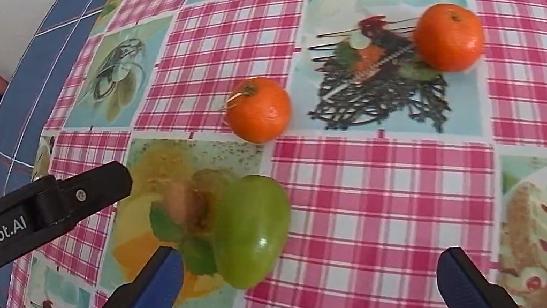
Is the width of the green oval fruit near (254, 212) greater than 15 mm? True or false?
true
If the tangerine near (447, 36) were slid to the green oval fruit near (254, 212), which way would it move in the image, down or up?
down
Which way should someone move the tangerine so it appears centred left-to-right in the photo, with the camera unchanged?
left
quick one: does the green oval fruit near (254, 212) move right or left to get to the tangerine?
right
